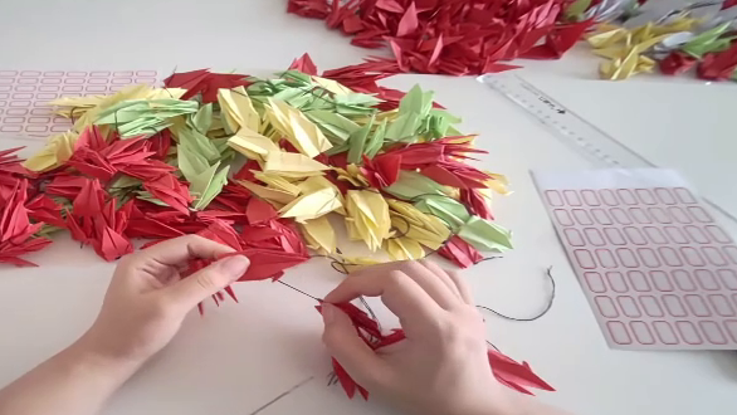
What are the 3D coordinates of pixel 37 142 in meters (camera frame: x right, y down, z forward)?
(-0.291, -0.089, 0.302)

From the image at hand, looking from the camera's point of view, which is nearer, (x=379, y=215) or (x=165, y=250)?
(x=165, y=250)

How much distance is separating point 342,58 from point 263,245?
1.059ft

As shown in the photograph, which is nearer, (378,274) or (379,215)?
(378,274)

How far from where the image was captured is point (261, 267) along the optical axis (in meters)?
0.219

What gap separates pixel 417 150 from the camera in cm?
34.4

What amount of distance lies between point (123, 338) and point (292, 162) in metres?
0.205

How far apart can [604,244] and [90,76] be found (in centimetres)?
50.7

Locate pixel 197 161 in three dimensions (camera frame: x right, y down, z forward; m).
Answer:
(-0.130, -0.052, 0.307)

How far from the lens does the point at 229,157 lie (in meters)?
0.344

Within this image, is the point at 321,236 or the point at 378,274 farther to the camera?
the point at 321,236

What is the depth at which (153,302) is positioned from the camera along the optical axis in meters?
0.184

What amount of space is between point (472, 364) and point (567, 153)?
0.317m

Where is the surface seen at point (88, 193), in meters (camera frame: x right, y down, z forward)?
(-0.193, -0.019, 0.246)

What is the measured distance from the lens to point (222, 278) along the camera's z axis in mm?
205

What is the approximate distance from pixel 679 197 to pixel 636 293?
0.429ft

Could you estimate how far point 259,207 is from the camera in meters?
0.304

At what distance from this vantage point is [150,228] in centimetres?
27.1

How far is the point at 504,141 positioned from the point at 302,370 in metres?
0.336

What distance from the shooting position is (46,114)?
12.92 inches

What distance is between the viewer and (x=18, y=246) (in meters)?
0.220
